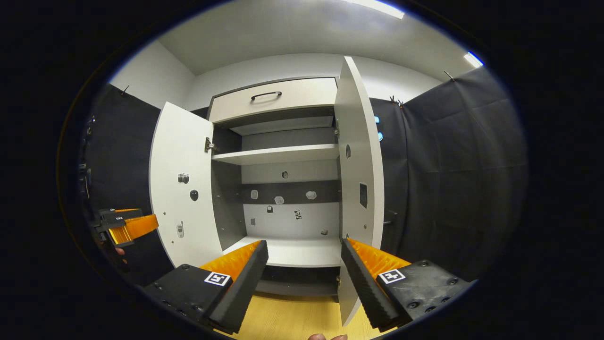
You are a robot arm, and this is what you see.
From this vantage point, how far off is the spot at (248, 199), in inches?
approx. 26 in

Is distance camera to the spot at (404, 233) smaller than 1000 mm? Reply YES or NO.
YES

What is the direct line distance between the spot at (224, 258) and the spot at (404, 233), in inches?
approx. 37 in

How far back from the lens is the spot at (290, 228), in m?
approx. 0.65 m

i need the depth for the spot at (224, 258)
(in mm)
approx. 89 mm

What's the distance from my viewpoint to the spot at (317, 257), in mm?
approx. 435 mm

